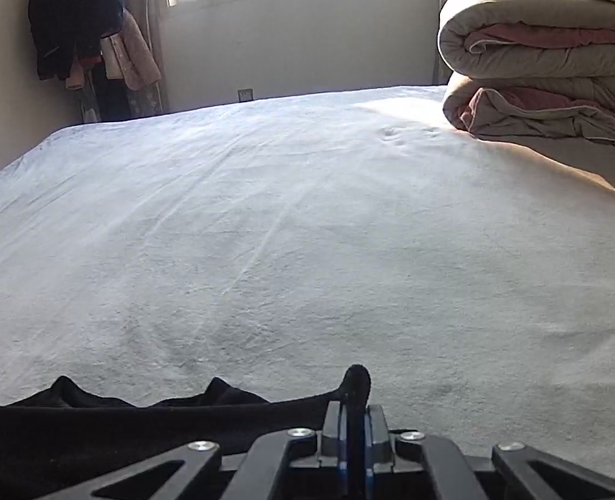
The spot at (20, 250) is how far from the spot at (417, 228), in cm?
It comes to 62.4 cm.

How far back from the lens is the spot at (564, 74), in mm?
Roughly 688 mm.

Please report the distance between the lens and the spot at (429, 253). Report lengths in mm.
Somewhere near 435 mm.

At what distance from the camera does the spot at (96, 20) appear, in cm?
It's about 196.6 cm away.

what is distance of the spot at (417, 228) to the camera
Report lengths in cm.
Around 48.6 cm.

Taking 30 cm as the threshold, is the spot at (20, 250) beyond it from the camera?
Yes

